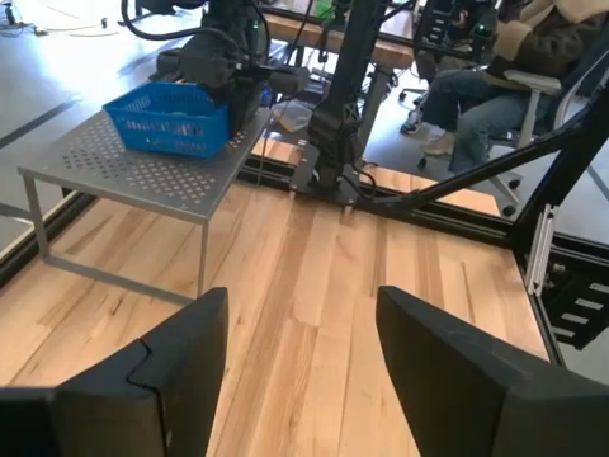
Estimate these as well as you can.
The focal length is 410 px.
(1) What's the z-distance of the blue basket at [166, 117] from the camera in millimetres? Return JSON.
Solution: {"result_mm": 475}
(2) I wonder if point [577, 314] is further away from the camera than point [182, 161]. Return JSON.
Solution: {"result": true}
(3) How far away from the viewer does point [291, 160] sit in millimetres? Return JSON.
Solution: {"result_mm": 854}
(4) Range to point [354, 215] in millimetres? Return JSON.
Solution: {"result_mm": 768}
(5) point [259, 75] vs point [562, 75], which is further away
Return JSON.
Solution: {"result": "point [562, 75]"}
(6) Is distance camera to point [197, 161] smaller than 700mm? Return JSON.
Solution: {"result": true}
